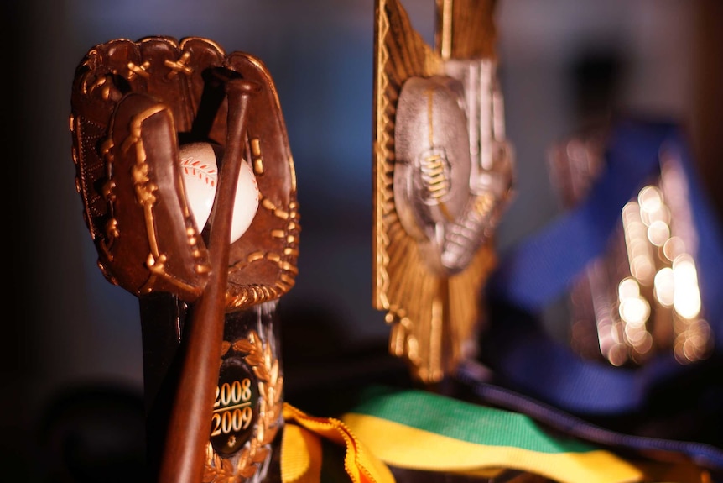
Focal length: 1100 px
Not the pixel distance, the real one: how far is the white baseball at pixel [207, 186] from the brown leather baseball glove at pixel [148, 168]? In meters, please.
Approximately 0.019 m
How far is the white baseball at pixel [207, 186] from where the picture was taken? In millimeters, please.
Approximately 282 mm
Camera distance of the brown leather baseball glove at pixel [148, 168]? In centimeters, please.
Approximately 26.9 cm
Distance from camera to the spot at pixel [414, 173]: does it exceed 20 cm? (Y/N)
Y
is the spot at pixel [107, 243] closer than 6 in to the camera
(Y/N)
N
